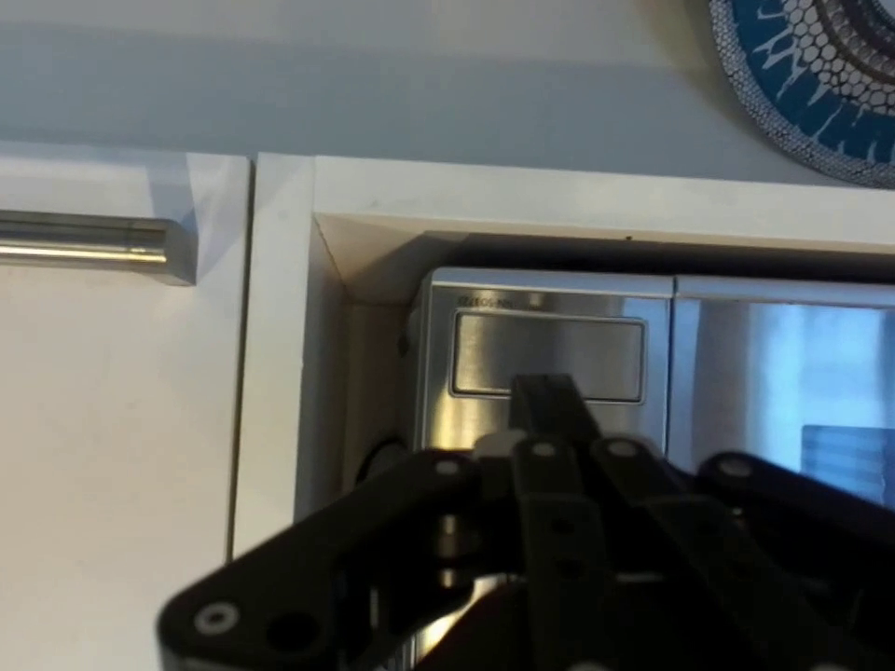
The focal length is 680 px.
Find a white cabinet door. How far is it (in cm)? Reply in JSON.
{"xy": [20, 411], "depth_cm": 22.2}
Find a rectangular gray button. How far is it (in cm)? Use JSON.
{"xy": [516, 355], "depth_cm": 23.9}
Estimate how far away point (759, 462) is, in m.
0.119
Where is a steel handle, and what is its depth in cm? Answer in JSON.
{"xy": [2, 244], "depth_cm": 20.0}
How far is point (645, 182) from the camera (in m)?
0.233
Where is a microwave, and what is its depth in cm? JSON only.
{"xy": [821, 393], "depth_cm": 24.0}
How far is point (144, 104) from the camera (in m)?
0.623
